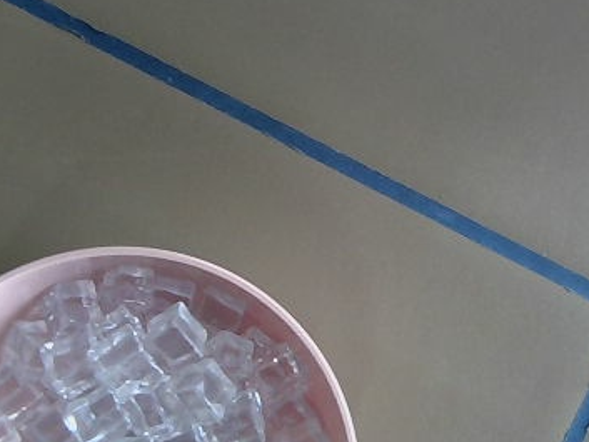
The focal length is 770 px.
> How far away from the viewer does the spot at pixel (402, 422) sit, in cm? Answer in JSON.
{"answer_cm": 42.5}
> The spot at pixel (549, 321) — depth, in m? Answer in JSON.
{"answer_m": 0.423}
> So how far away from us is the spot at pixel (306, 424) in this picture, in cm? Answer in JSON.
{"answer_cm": 37.3}
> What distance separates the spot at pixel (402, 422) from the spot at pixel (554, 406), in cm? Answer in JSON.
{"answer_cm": 8.5}
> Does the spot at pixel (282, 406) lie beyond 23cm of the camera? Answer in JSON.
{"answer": true}
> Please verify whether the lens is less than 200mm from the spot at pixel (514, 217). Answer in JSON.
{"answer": false}
